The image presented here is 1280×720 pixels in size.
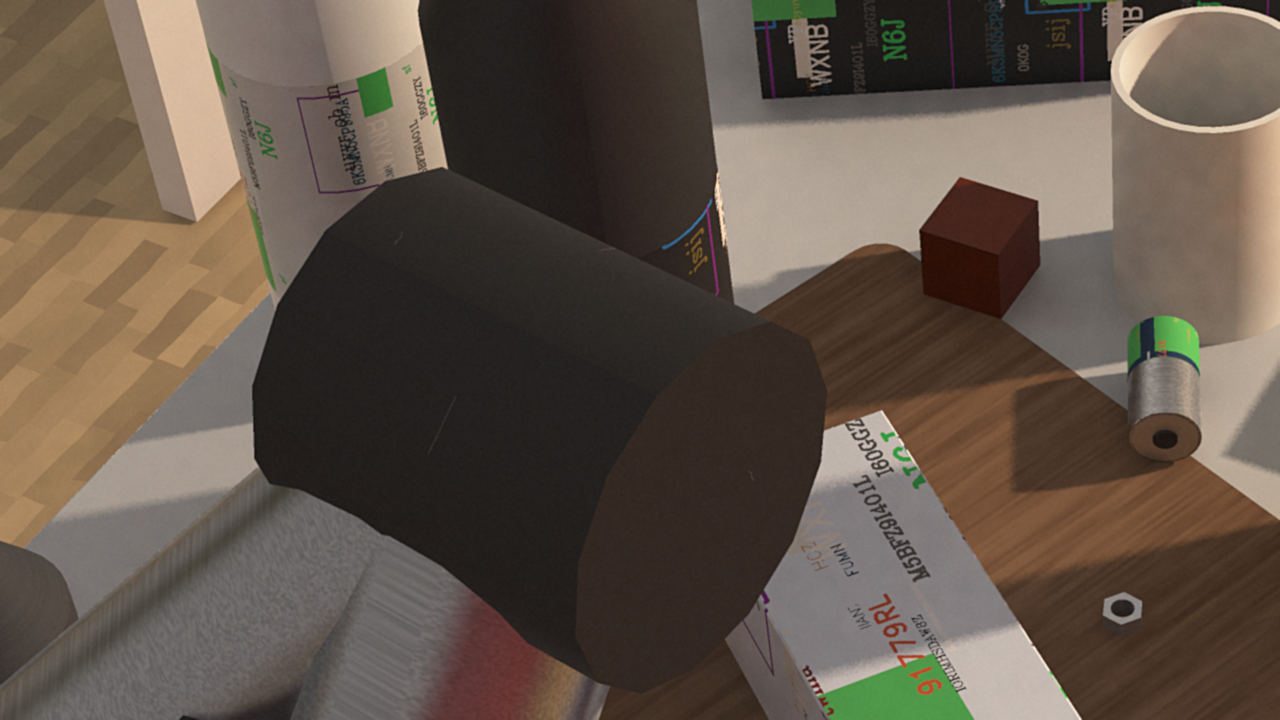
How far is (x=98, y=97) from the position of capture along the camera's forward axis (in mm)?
2450

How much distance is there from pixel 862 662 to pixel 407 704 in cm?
26.0

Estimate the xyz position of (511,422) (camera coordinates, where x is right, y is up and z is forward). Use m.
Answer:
(-0.030, -0.015, 0.773)

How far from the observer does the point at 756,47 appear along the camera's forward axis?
132.8cm

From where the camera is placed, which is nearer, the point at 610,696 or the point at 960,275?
the point at 610,696

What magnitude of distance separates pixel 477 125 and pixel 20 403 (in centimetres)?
125.7

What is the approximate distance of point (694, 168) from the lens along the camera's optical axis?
3.446 ft

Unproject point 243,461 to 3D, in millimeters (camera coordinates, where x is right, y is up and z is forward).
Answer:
(-149, -38, 1229)

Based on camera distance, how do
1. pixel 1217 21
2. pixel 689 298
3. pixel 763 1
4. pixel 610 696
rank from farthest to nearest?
pixel 763 1
pixel 1217 21
pixel 610 696
pixel 689 298

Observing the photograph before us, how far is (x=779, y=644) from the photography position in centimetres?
105.0

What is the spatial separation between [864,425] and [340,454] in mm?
338

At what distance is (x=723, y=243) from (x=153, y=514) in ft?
0.853

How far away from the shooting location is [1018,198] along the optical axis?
123.5 centimetres

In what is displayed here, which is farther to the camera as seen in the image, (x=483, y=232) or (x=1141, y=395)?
(x=1141, y=395)

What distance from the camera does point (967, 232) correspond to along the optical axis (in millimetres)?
1225

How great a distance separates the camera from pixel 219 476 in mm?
1224

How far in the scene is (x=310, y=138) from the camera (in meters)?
1.154
